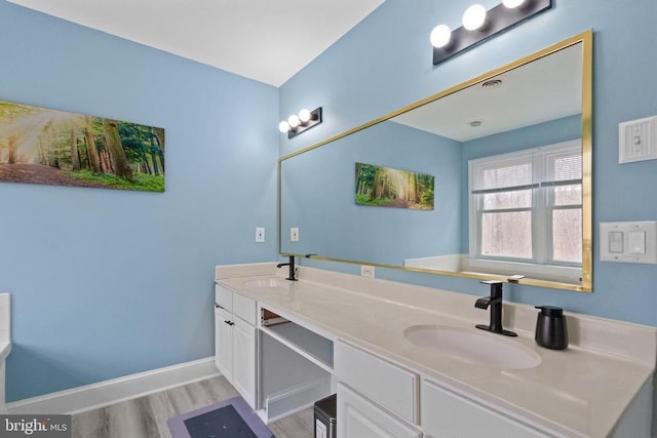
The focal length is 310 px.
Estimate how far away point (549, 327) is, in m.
0.991
